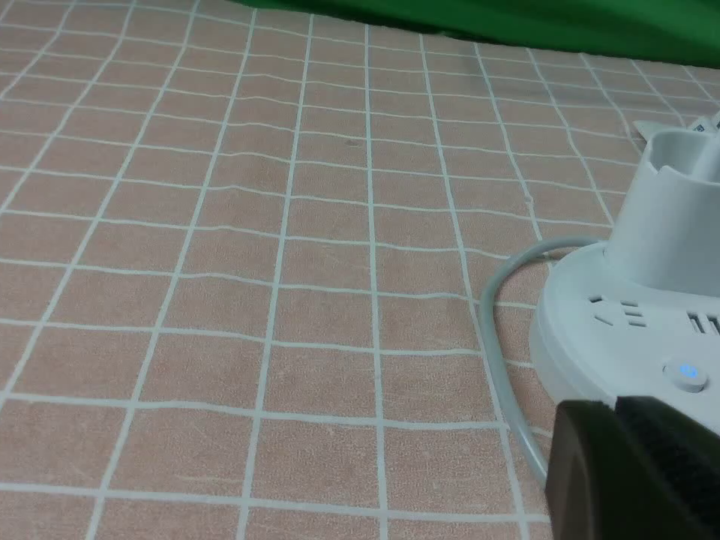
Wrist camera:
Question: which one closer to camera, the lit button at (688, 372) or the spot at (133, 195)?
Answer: lit button at (688, 372)

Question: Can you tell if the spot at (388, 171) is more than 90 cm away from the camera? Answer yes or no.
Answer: no

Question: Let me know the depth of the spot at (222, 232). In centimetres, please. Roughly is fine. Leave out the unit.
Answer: 37

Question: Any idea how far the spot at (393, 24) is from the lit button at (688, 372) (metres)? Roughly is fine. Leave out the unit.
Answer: 0.46

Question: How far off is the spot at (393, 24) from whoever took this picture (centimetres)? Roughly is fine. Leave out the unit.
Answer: 63

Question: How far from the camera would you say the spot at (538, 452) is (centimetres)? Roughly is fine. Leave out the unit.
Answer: 27

